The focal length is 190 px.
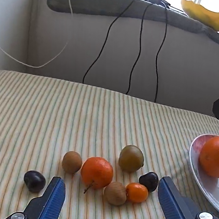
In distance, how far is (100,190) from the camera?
0.680ft

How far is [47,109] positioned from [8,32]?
238mm

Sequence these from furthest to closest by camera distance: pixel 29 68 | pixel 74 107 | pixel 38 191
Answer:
1. pixel 29 68
2. pixel 74 107
3. pixel 38 191

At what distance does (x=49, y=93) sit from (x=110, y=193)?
0.22 m

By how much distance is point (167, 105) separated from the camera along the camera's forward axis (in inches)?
23.55

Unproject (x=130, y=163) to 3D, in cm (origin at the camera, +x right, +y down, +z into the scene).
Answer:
(2.7, 6.8, 22.9)

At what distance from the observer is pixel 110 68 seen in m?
0.52

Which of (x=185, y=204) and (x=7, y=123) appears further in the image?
(x=7, y=123)

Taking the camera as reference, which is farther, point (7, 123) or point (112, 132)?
point (112, 132)

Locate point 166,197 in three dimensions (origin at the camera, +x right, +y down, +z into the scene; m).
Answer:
(0.032, 0.049, 0.094)

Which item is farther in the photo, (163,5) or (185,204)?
(163,5)

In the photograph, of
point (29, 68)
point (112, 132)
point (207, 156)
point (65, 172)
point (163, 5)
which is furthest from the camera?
point (29, 68)

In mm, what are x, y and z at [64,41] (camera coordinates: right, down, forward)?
(-122, -187, 484)

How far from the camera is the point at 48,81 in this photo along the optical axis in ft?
1.18

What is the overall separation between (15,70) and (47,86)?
18.9 cm

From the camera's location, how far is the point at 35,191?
0.587ft

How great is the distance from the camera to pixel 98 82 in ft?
1.78

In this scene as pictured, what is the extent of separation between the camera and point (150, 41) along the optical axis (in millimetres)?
469

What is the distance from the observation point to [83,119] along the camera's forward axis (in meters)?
0.30

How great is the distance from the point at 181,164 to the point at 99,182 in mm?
147

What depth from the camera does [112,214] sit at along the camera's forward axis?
18.2 centimetres

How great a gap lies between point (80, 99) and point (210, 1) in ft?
4.15

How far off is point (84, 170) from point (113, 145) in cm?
8.0
